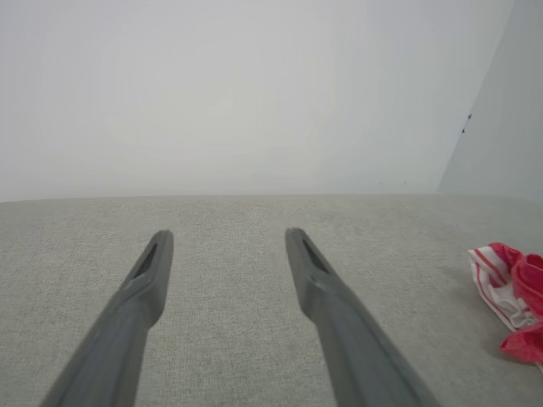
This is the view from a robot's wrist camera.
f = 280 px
Of the surface at 455,60 and the surface at 41,237, the more distant from the viewpoint is the surface at 455,60.
The scene depth at the surface at 59,145 is 48.2 centimeters.
Along the camera's viewing axis, the surface at 325,303 is 8.0 centimeters out.
Along the camera's viewing axis, the surface at 5,296 is 23.0 centimeters out.
The nearer to the camera, of the surface at 229,347 and the surface at 161,260, is the surface at 161,260.
